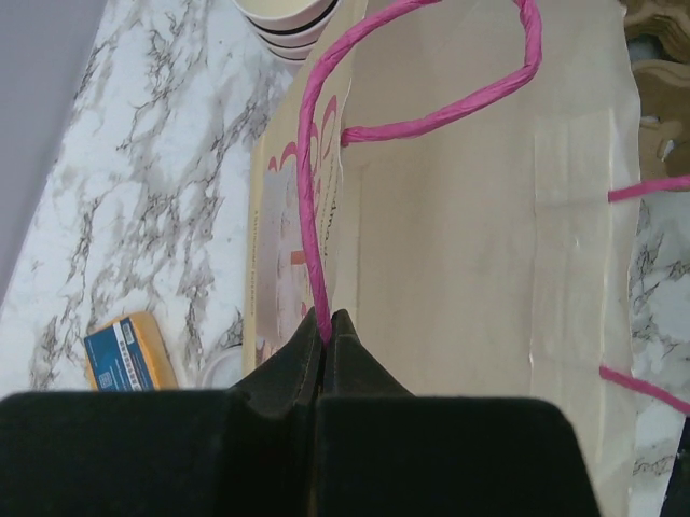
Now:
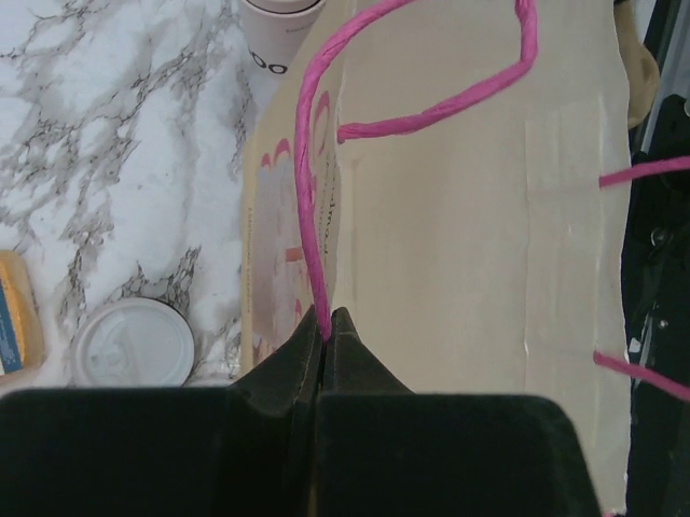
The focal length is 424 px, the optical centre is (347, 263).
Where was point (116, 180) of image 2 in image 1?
[211, 237]
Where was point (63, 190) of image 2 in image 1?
[172, 252]
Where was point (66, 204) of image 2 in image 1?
[176, 264]
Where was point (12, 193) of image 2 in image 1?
[139, 262]
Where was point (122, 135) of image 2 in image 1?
[209, 195]
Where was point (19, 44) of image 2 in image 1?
[127, 135]
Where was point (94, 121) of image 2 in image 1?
[187, 187]
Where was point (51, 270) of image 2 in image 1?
[174, 323]
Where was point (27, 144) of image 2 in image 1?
[143, 219]
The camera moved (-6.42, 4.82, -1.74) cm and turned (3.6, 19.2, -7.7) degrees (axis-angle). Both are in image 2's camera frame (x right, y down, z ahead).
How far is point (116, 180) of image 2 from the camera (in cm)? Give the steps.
Same point in image 1: (211, 237)
Lens distortion: small
Without the rotation = (211, 237) rotated by (-3.6, -19.2, 7.7) degrees = (33, 229)
Parallax in x = 33 − 116 = -83 px
Pixels from centre = 33 − 347 = -314 px
Depth = (focal length × move right − pixels from centre × move ahead) ÷ parallax = (424 × (-6.42) − (-314) × (-1.74)) ÷ (-83) = (-2722.08 − 546.36) ÷ (-83) = -3268.44 ÷ (-83) = 39.4 cm
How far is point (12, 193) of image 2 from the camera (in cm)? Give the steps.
Same point in image 1: (139, 262)
Lens distortion: small
Without the rotation = (139, 262) rotated by (-3.6, -19.2, 7.7) degrees = (-80, 245)
Parallax in x = -80 − 12 = -92 px
Pixels from centre = -80 − 347 = -427 px
Depth = (focal length × move right − pixels from centre × move ahead) ÷ parallax = (424 × (-6.42) − (-427) × (-1.74)) ÷ (-92) = (-2722.08 − 742.98) ÷ (-92) = -3465.06 ÷ (-92) = 37.7 cm
